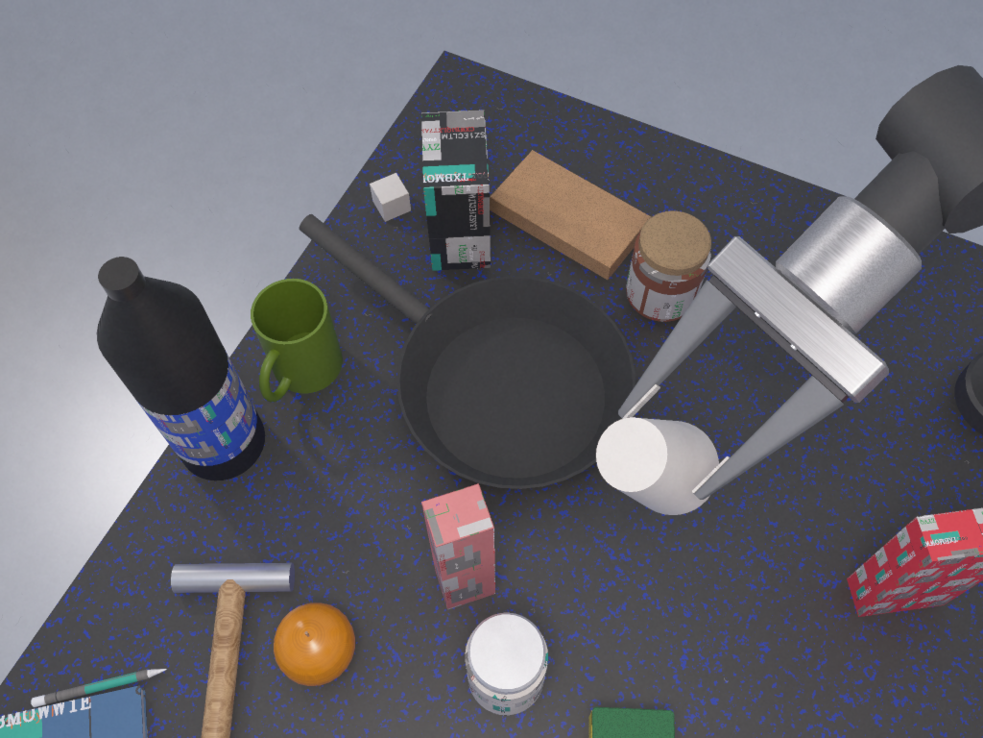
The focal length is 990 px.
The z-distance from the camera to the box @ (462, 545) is 77 centimeters.
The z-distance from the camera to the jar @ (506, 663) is 80 centimeters.
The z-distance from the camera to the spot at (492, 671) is 80 centimeters.
